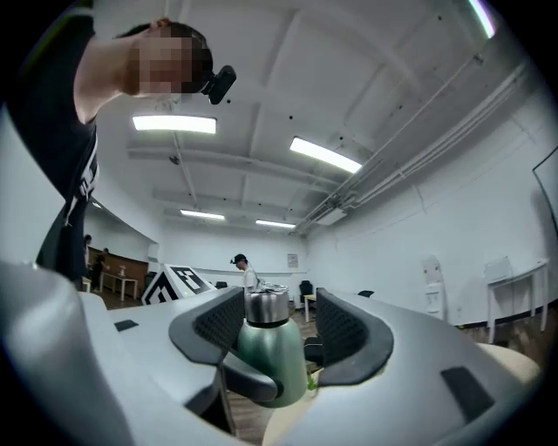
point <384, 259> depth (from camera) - 7.6 ft
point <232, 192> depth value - 11.6 ft
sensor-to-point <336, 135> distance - 7.0 ft
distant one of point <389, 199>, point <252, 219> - point <252, 219>
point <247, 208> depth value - 12.8 ft
